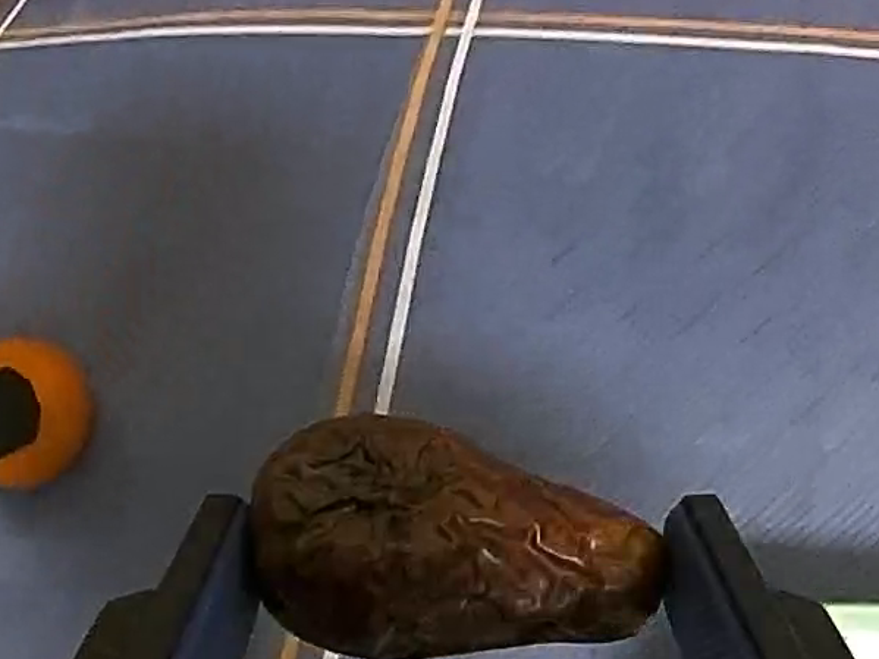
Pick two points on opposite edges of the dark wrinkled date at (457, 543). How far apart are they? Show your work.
Actual span ~ 2.8 cm
Edge pixels: (457, 436), (457, 652)
Apparent span = 652 - 436 = 216 px
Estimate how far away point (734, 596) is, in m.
0.087
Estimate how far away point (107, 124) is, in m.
0.277
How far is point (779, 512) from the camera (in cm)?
17.8
